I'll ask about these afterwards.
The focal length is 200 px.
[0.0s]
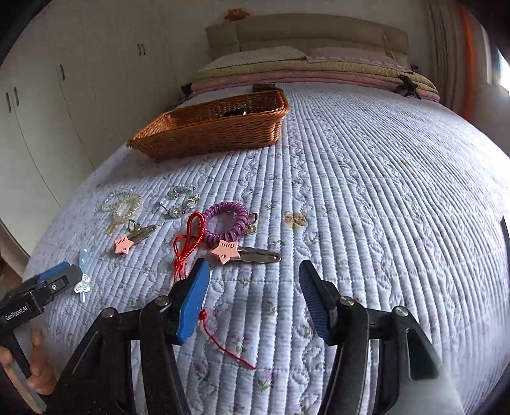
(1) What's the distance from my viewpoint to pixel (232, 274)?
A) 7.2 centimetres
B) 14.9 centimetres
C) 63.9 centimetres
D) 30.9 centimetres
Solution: B
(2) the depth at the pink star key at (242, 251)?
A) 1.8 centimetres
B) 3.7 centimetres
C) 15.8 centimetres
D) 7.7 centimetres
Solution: C
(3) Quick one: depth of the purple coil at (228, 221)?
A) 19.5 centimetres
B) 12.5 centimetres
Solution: A
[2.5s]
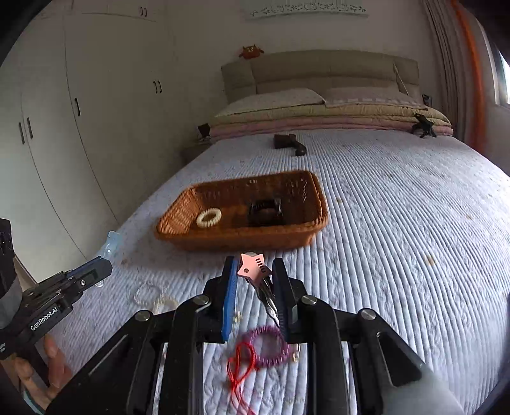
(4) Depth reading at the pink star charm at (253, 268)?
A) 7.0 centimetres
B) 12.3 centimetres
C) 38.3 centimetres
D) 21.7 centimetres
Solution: B
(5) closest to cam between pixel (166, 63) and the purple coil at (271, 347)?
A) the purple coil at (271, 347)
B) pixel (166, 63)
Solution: A
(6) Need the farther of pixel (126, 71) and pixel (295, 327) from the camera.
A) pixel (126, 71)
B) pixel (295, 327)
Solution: A
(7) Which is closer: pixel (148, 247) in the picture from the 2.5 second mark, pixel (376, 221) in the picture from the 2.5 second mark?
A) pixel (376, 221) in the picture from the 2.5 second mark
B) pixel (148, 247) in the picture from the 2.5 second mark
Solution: A
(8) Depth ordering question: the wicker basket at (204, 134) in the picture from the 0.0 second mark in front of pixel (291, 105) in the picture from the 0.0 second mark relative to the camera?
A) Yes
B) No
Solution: A
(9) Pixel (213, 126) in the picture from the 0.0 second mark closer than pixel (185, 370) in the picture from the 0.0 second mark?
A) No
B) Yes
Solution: A
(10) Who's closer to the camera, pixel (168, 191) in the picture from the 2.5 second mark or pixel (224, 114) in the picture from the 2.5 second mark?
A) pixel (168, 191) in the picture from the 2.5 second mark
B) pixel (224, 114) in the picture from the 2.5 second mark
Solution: A
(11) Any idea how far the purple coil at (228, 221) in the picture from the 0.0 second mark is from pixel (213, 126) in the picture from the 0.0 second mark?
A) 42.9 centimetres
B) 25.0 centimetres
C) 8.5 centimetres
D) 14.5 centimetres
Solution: D
